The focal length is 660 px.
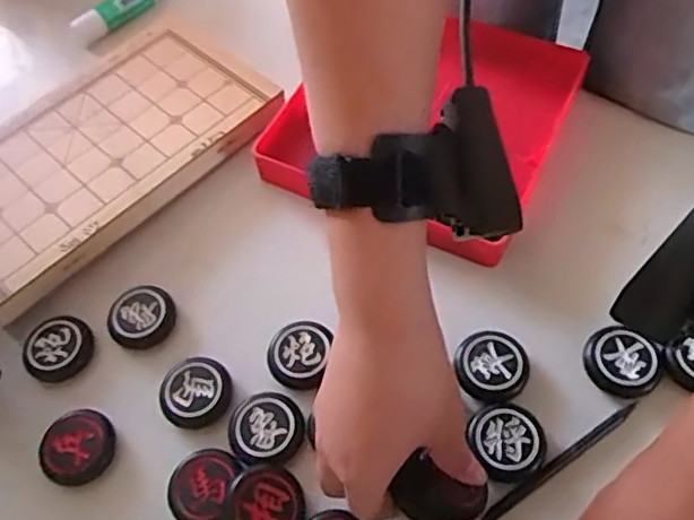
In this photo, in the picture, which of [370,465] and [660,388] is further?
[660,388]

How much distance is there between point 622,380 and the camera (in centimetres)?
39.6

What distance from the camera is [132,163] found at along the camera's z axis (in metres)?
0.488

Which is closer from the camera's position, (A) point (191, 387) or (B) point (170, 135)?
(A) point (191, 387)

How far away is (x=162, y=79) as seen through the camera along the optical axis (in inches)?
21.01

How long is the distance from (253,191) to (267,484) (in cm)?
22.8

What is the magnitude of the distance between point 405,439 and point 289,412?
0.115 m

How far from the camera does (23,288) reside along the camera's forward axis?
1.436 feet

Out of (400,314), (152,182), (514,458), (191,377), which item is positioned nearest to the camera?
(400,314)

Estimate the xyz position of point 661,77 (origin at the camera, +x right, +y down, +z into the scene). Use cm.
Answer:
(22.8, -13.2, 48.1)

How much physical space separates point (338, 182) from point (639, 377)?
0.240 meters

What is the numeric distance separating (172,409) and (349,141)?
224mm

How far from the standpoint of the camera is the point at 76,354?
17.09 inches

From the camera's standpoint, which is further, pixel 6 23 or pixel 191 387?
pixel 6 23

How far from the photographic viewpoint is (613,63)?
51.6 centimetres

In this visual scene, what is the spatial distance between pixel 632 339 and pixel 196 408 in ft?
0.889

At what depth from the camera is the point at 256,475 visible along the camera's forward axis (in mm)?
372

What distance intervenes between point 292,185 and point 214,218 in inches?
2.54

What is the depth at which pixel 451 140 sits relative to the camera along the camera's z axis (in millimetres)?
300

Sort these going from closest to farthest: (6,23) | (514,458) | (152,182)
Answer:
(514,458) < (152,182) < (6,23)

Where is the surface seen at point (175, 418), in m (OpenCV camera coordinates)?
(-0.105, 0.098, 0.409)

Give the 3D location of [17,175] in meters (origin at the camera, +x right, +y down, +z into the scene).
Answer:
(-0.241, -0.062, 0.486)

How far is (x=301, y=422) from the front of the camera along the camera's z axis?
40.0cm
